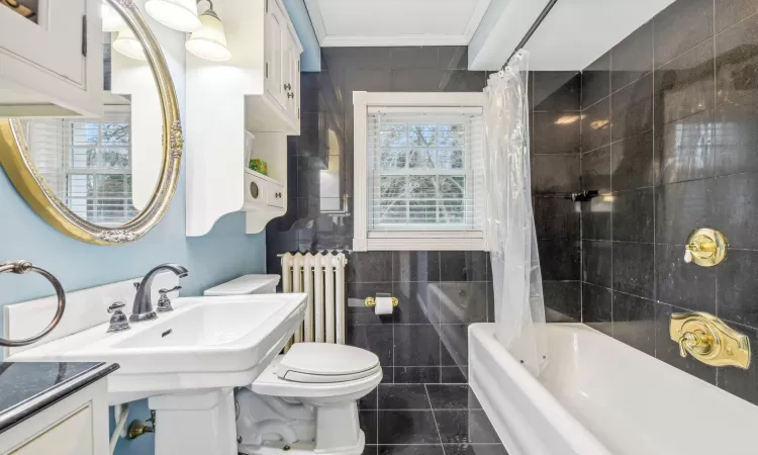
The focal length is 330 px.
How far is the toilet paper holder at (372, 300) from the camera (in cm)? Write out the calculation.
Edge pixels: (363, 301), (399, 301)
Real size ≈ 23.1 cm
Size in the image = 399 - 363 = 36 px
Distance from the camera = focal length · real size / size in the image = 330 · 23.1 / 36 = 211.8 cm
